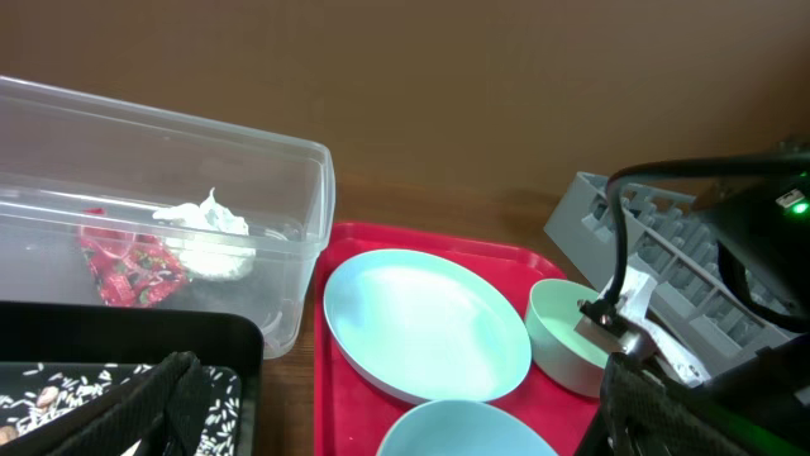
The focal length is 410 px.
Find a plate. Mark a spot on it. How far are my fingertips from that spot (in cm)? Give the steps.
Where the fingertips would meet: at (401, 374), depth ≈ 9.5 cm
Plate: at (428, 329), depth ≈ 36.8 cm
Forward = object depth - fingertip depth = 36.8 - 9.5 = 27.3 cm
Right of the fingertips ≈ 2.1 cm
Down from the fingertips ≈ 5.7 cm
Total distance = sqrt(forward^2 + right^2 + down^2) = sqrt(27.3^2 + 2.1^2 + 5.7^2) = 28.0 cm
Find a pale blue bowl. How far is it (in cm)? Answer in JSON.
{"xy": [448, 428], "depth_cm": 25.2}
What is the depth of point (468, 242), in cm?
50.5
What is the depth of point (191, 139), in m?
0.372
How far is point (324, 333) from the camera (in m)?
0.328
